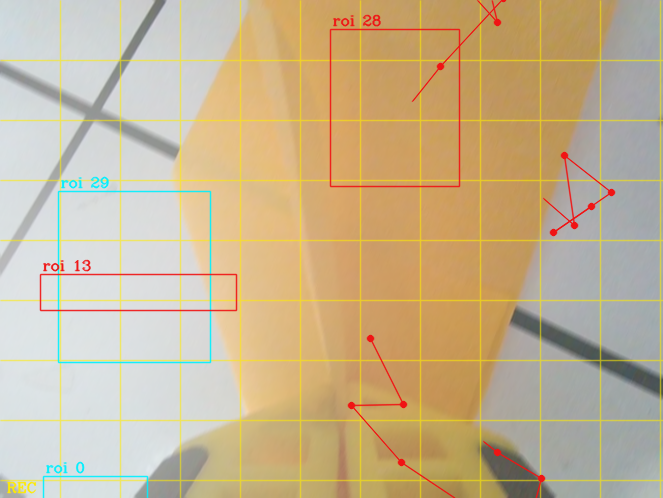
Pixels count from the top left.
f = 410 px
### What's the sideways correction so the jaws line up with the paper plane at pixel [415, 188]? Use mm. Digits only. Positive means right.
18

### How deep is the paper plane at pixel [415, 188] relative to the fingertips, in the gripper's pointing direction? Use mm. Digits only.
28

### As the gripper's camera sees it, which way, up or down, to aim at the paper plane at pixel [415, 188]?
up

